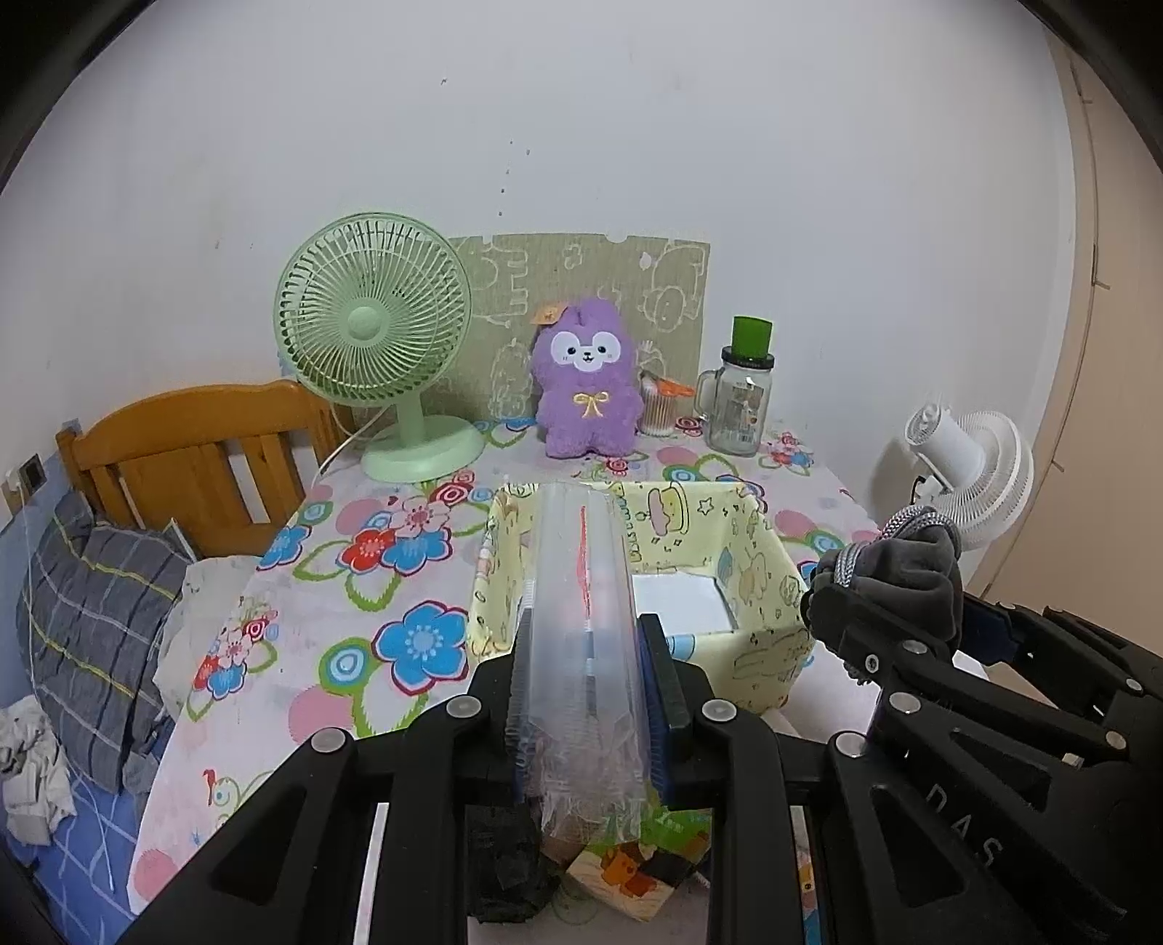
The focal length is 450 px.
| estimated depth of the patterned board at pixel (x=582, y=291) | 0.590 m |
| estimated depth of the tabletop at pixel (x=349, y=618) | 0.337 m |
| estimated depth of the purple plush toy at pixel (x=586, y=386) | 0.544 m |
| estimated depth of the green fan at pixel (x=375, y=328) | 0.374 m |
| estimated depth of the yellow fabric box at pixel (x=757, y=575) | 0.297 m |
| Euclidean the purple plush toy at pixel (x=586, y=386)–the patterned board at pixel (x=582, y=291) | 0.165 m |
